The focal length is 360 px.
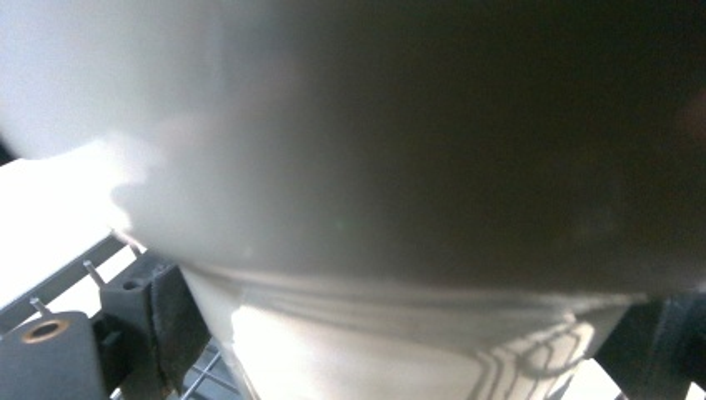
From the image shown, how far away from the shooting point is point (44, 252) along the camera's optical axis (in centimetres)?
29.6

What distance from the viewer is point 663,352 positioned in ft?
0.210

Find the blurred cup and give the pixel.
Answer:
[358,192]

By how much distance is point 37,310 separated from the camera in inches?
4.98

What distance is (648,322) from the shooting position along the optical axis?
0.213 feet

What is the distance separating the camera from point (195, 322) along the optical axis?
0.077 metres

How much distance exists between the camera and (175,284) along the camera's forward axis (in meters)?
0.070

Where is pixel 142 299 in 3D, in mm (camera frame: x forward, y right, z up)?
(64, -37, -18)

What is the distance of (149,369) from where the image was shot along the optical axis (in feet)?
0.221

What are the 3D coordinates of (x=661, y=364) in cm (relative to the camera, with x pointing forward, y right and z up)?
(6.5, 5.6, -3.0)

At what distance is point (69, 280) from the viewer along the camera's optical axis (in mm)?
145
